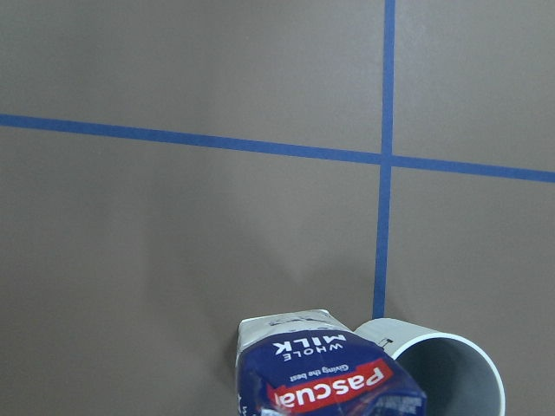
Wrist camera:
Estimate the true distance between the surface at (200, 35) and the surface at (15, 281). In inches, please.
About 10.1 in.
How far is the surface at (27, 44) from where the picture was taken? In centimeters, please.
Close to 34.4 cm.
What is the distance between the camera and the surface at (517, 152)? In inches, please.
That's 14.7 in.
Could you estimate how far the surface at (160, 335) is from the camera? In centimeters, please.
Somewhere near 32.5 cm.
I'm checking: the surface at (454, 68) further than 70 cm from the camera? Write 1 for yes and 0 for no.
0
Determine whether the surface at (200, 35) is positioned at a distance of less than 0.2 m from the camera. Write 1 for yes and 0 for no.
0
